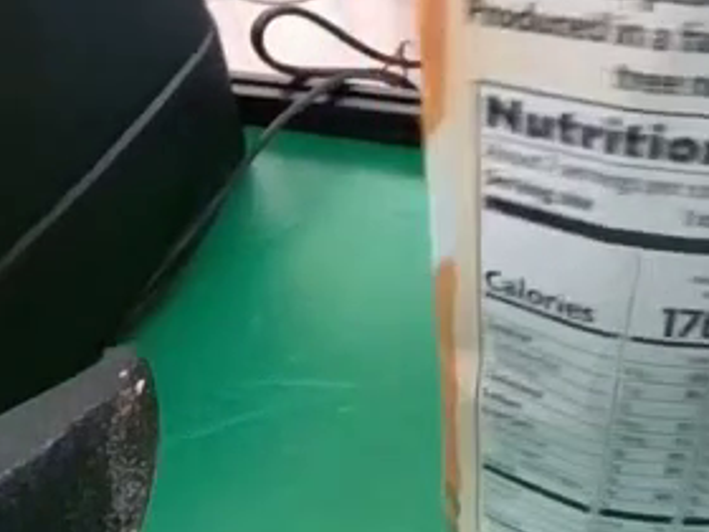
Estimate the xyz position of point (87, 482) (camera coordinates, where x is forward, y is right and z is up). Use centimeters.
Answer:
(9.1, -2.9, -2.3)

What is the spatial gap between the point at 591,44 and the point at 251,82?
303 mm

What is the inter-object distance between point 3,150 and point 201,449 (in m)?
0.107

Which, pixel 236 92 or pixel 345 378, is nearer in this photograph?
pixel 345 378

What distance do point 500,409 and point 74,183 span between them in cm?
16.6

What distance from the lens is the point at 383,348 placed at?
0.281m

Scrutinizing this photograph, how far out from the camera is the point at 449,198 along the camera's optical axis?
109 mm

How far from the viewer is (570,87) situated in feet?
0.295

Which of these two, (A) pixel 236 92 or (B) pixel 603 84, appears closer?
(B) pixel 603 84

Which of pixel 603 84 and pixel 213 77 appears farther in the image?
pixel 213 77

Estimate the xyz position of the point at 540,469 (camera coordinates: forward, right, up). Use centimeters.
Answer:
(13.9, 3.1, -3.4)

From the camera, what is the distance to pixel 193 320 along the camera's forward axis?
0.299 meters

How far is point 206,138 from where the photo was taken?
0.315 meters

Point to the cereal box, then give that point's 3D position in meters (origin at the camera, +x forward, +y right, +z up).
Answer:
[702,224], at (0.095, 0.041, 0.005)

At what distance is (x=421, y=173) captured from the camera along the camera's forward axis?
0.349 metres

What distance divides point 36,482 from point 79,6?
0.194 m

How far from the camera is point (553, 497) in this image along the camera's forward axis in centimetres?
14.2

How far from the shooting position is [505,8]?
0.088m
